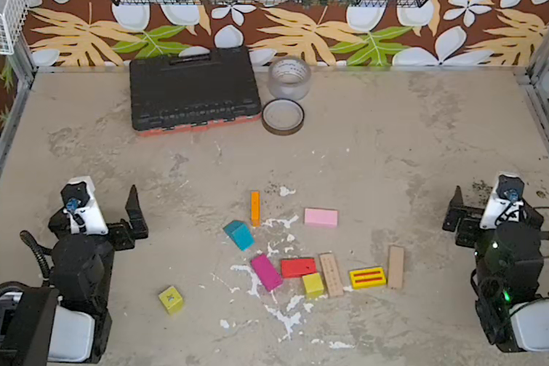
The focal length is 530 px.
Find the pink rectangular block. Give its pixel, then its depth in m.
(315, 217), 0.977 m
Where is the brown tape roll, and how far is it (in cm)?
(284, 116), 114.5 cm
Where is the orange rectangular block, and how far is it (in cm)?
(255, 199), 99.1 cm
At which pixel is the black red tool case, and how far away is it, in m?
(180, 93), 1.144 m
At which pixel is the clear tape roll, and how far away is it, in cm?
(289, 76), 121.4 cm
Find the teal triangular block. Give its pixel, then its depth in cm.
(243, 235), 94.7 cm
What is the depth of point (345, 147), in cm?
109.3
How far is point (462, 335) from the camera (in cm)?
86.0
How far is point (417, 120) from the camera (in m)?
1.135
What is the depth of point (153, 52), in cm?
124.3
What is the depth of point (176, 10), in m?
1.150
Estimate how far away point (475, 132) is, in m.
1.128
